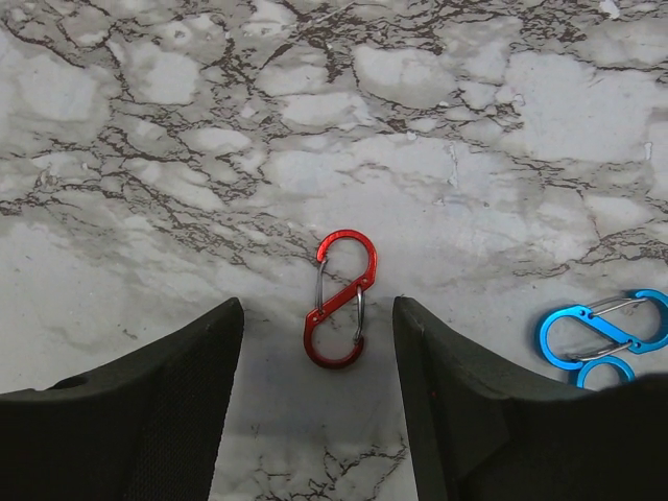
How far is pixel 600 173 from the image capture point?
0.153 m

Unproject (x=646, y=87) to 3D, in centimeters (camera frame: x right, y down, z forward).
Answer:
(11.8, -6.4, 15.4)

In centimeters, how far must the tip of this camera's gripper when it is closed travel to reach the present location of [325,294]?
0.7

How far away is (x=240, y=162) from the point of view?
0.156 m

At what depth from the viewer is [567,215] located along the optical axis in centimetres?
15.3

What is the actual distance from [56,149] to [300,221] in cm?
10.0

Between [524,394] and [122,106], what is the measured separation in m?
0.168

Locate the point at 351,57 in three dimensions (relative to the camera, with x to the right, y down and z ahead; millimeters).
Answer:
(5, -76, 157)

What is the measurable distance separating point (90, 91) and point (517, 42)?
0.167 meters

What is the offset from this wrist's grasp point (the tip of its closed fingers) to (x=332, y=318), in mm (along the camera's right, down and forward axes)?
(5, 5, 4)

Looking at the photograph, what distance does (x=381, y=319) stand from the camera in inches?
6.02

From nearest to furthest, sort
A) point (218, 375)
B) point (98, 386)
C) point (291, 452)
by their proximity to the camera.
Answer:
point (98, 386) < point (218, 375) < point (291, 452)

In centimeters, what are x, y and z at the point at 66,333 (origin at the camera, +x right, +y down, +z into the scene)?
(-10.4, 3.0, 15.5)

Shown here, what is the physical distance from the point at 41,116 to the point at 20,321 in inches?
3.17

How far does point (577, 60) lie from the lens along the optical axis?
15.5 centimetres

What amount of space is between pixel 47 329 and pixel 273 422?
0.309ft

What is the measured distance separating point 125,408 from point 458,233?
12.4 centimetres

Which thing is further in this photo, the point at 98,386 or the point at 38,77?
the point at 38,77

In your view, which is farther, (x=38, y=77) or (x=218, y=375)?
(x=38, y=77)

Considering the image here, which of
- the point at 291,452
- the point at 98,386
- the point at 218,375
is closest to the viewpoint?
the point at 98,386

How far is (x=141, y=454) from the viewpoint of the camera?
0.069 meters

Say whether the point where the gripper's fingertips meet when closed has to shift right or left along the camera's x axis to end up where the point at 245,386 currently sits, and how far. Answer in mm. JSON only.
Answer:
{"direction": "left", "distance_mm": 27}

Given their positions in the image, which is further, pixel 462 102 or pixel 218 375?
pixel 462 102

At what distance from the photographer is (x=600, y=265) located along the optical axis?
0.499 ft

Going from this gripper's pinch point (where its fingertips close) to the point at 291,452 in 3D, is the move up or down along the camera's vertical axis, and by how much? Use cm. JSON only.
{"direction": "down", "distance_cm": 5.5}

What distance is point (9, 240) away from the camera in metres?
0.157

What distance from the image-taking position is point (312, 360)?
0.498ft
